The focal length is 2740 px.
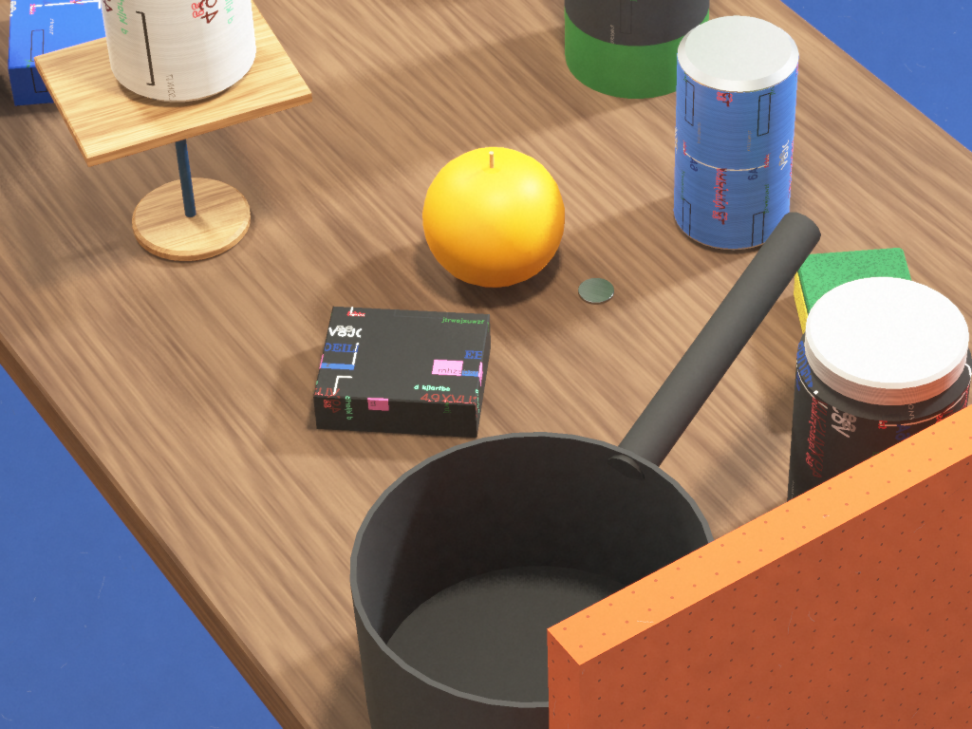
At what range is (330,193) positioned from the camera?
160.3cm

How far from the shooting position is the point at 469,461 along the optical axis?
132.5 centimetres

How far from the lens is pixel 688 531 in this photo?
4.261 ft

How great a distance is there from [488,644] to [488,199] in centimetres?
26.9

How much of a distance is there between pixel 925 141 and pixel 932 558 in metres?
0.613

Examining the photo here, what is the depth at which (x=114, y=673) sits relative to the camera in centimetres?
257.4

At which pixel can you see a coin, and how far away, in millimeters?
[596,290], 1532 millimeters

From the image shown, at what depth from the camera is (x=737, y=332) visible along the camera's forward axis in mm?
1351

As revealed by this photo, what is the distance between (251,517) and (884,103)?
0.488 m

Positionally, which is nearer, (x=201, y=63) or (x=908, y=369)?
(x=908, y=369)

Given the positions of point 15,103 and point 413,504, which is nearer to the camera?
point 413,504

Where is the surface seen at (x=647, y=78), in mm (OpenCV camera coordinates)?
(97, -172, 1647)

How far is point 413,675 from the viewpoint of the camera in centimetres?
121.8

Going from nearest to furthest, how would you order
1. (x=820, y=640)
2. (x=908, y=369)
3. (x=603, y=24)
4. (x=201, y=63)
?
(x=820, y=640) < (x=908, y=369) < (x=201, y=63) < (x=603, y=24)

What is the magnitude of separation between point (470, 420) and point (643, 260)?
16.9 cm

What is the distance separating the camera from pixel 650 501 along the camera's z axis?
131.9 centimetres

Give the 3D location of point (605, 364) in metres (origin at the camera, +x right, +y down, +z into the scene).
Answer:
(0.065, 0.000, 1.492)

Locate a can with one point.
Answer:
[734, 131]

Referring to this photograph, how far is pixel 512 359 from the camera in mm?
1498
